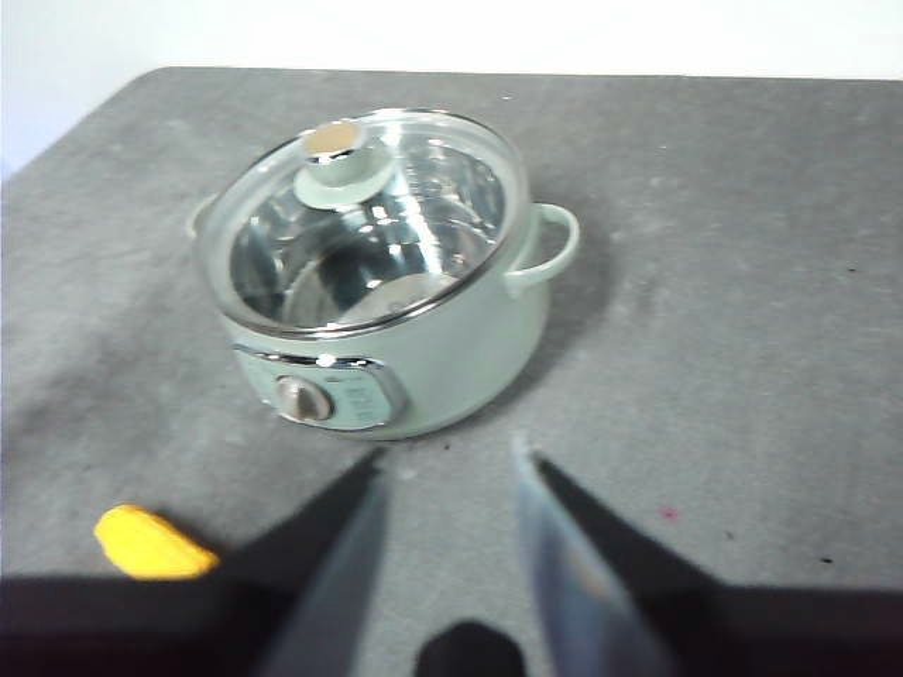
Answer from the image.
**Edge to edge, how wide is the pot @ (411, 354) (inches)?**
9.6

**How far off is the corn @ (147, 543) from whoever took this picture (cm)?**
43.1

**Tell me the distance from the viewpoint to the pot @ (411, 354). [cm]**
38.9

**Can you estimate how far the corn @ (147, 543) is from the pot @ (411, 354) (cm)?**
22.6

